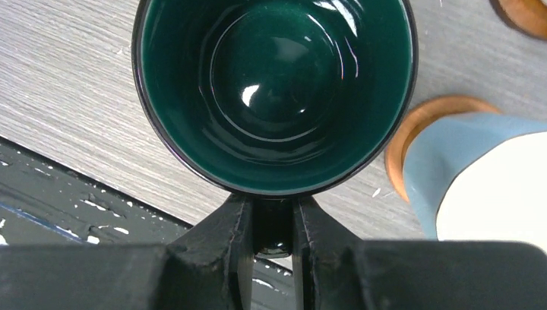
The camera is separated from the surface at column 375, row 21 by 110 mm.
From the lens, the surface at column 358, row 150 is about 113 mm away.
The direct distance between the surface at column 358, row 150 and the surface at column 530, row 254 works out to 81 mm.
